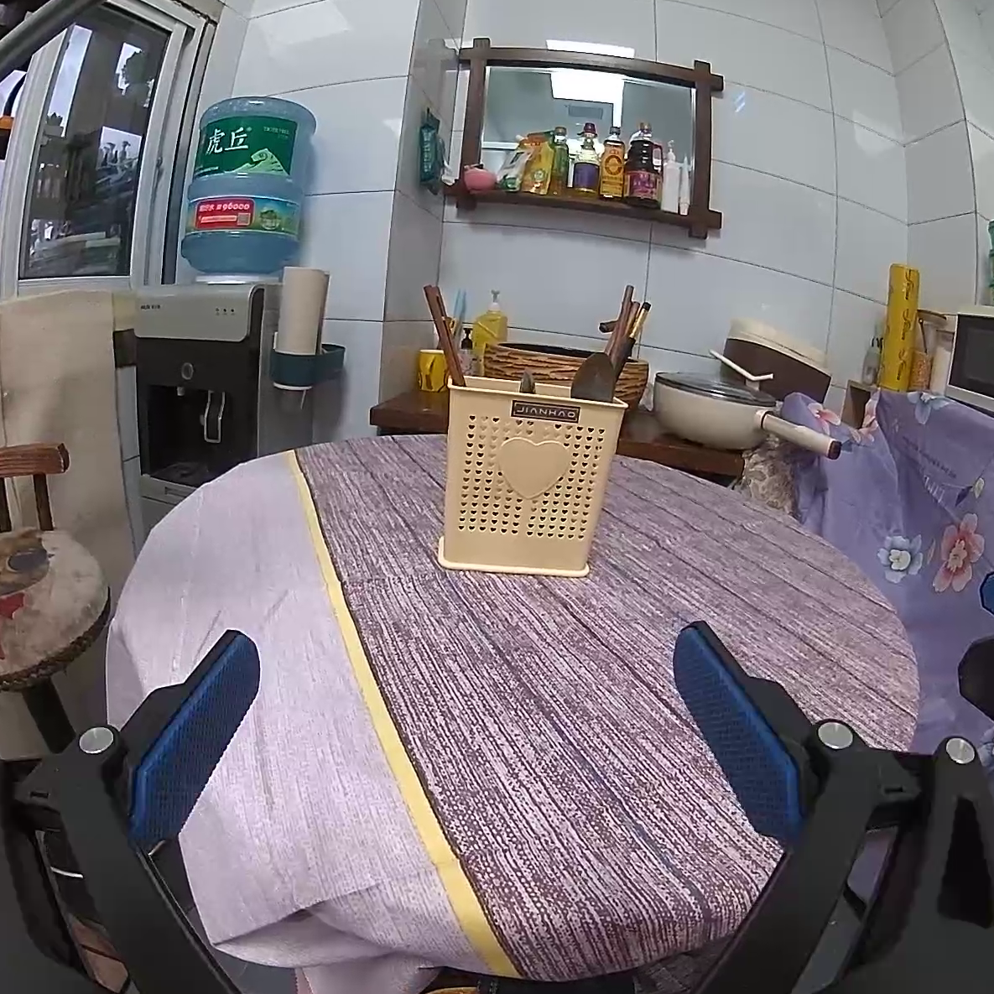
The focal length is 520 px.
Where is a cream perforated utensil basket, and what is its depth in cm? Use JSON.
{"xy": [530, 459], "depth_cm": 40.3}
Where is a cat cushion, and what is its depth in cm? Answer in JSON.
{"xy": [32, 621], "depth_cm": 40.0}
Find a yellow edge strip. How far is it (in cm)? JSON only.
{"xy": [460, 894], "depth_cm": 16.1}
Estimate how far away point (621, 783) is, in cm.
22.4
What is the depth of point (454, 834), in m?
0.192
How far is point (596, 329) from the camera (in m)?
1.366
